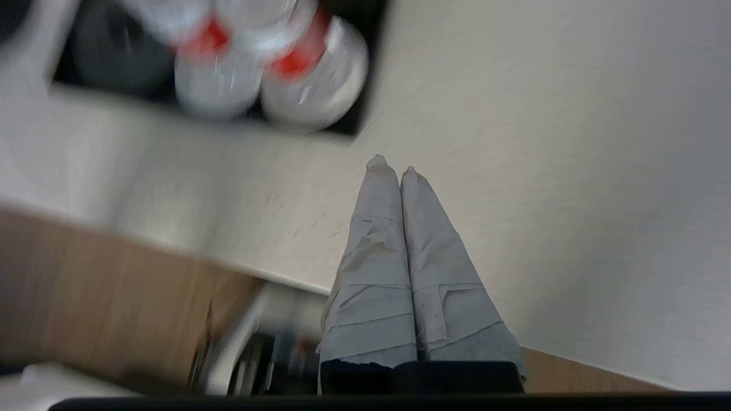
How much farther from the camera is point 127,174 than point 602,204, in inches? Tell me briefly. 2.3 inches more distance.
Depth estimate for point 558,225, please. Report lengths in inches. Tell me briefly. Looks like 11.1 inches.
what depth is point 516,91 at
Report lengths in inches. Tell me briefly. Looks like 12.3 inches.
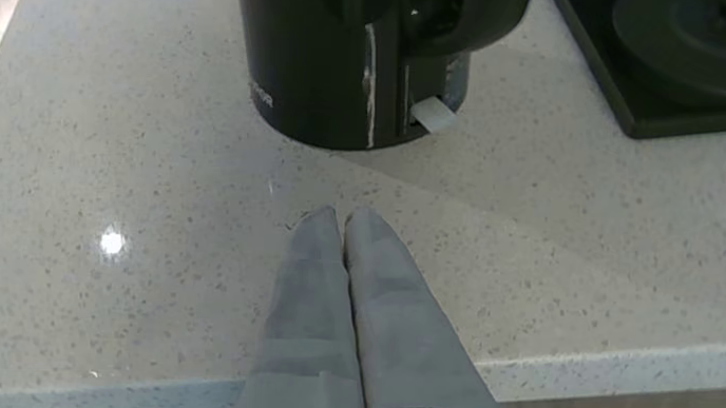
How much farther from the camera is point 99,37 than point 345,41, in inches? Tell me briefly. 6.1 inches more distance.
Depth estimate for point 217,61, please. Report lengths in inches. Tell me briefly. Looks like 18.9 inches.
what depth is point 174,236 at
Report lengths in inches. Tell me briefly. Looks like 14.5 inches.
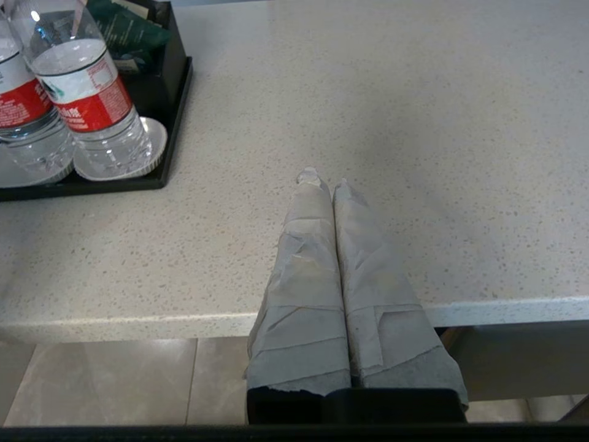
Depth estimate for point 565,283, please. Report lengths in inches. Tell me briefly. Looks like 11.1 inches.
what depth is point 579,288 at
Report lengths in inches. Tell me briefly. Looks like 11.0 inches.
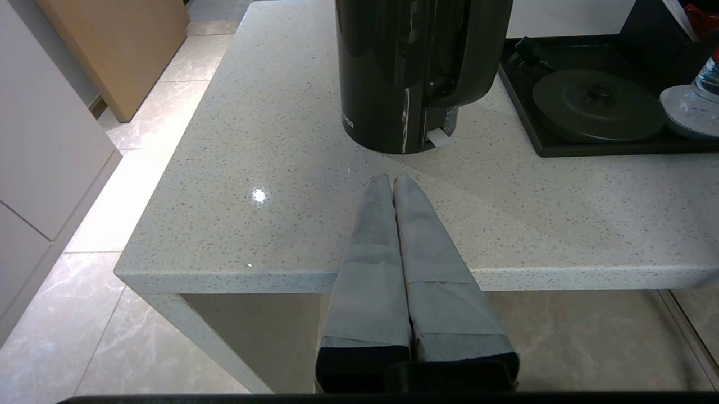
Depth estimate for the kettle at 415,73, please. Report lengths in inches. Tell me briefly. Looks like 12.6 inches.
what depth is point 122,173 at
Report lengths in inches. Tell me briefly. Looks like 73.4 inches.
